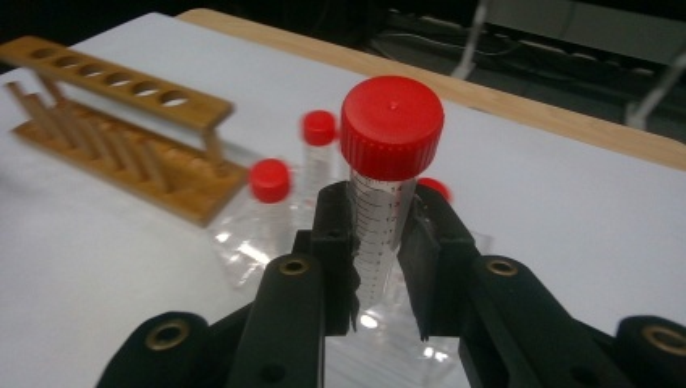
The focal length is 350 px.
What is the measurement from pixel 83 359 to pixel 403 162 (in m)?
0.265

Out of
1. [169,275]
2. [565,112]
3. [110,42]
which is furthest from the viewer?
[110,42]

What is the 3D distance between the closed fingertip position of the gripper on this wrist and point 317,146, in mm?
92

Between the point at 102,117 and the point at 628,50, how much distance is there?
177.5 centimetres

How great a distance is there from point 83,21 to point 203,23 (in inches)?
23.85

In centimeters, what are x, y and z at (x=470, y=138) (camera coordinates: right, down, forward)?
(14.2, -6.2, 39.2)

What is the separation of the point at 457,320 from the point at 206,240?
25.3 centimetres

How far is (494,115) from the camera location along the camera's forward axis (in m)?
0.421

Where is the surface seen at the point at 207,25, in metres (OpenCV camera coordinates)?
(-0.233, -0.293, 0.607)

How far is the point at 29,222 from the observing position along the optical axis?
295 millimetres

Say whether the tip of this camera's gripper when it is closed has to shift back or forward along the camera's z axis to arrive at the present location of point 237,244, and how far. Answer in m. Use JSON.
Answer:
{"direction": "forward", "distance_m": 0.175}

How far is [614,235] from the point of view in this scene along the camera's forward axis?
30.5 centimetres

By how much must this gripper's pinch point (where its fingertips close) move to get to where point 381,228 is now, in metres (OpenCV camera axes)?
(0.001, 0.002, -0.026)

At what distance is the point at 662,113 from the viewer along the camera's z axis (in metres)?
1.534

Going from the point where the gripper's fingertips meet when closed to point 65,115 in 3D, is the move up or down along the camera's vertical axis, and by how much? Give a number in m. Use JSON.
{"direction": "up", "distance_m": 0.071}

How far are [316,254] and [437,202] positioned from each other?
36mm

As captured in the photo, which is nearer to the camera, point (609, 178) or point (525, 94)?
point (609, 178)

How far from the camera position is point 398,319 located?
0.795ft

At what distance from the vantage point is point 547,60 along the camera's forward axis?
1834 mm

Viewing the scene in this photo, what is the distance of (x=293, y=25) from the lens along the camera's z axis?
1.501 meters

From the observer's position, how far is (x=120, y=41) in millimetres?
518

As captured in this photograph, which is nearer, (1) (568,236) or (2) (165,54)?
(1) (568,236)

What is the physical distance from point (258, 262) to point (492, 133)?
11.57 inches

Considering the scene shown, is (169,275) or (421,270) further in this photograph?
(169,275)

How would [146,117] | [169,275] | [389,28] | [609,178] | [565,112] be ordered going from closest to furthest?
[169,275] < [609,178] < [146,117] < [565,112] < [389,28]

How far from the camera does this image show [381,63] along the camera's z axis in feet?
1.765

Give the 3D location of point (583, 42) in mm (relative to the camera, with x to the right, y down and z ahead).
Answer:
(990, -621, 1435)
